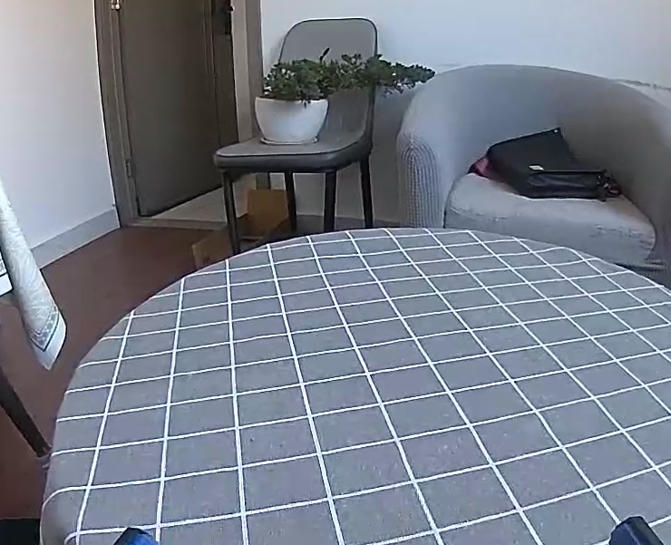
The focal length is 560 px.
Can you tell me whether the grey checked cloth located at (421, 407) or the spot at pixel (228, 480) is closer to the camera?
=> the spot at pixel (228, 480)
i need the depth for the spot at pixel (543, 494)
=> 22.9 cm
Tell me how far into the scene the spot at pixel (325, 514) sits, measured from the camera.
=> 23.0 cm
